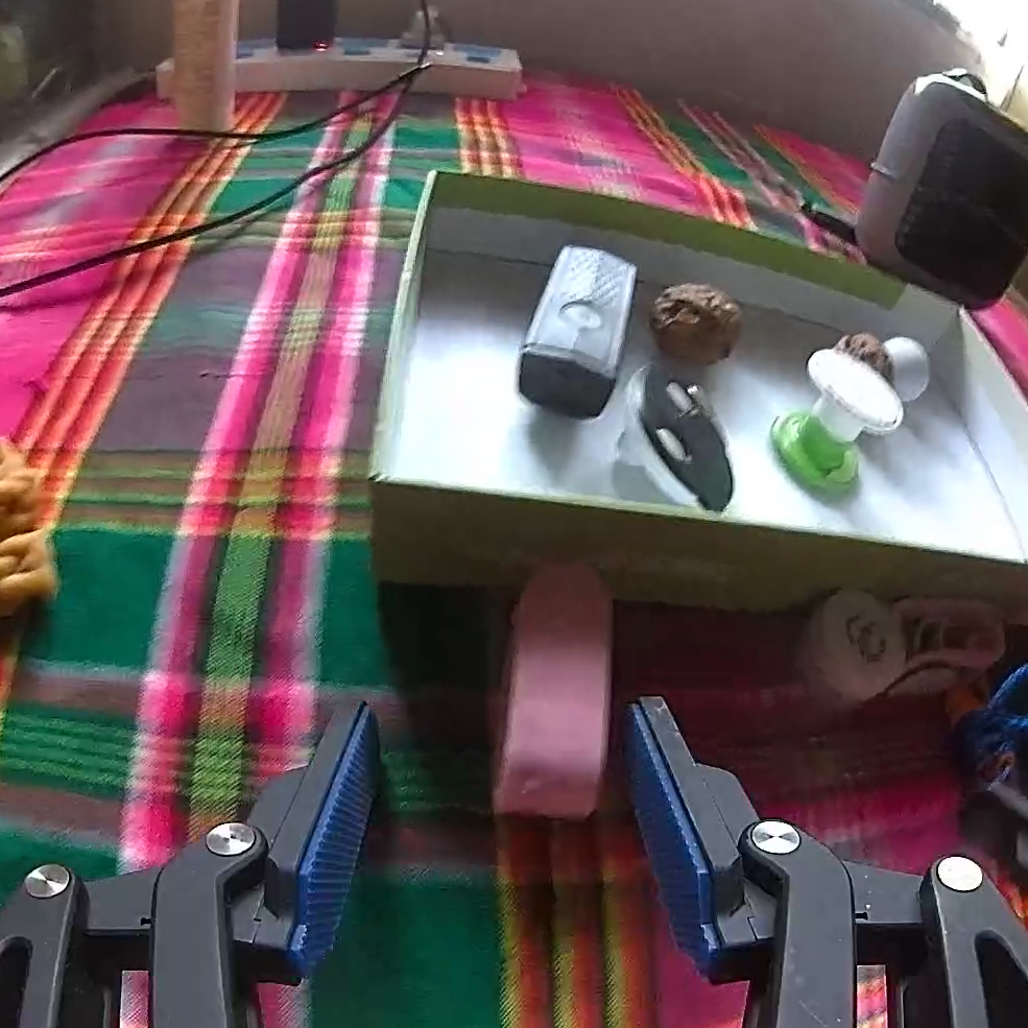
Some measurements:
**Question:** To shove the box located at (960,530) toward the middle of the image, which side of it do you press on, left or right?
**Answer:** right

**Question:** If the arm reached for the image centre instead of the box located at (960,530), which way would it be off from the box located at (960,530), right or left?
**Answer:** left

